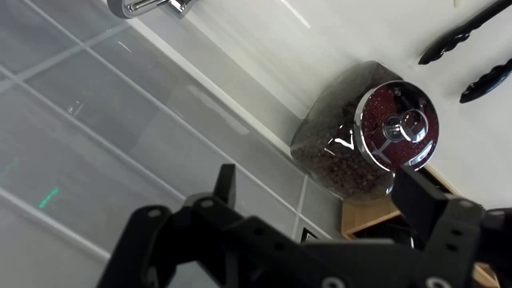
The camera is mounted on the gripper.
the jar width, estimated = 0.191 meters
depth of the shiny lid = 0.403 meters
